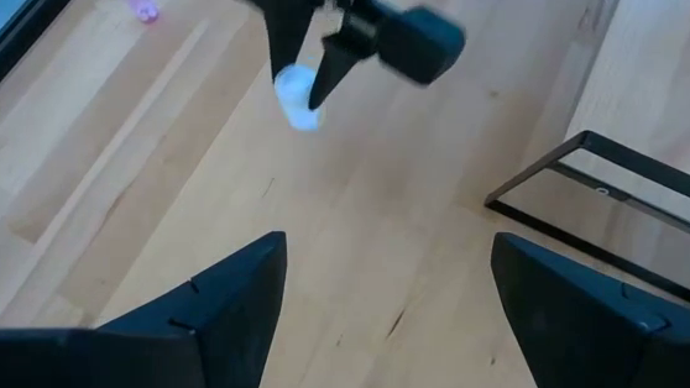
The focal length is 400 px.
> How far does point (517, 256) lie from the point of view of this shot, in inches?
~3.6in
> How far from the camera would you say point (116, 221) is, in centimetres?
~38.7cm
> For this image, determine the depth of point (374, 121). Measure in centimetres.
~40.9cm
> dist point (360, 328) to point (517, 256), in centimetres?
~28.6cm
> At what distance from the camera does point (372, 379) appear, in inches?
~13.6in
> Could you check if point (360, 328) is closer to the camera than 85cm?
Yes
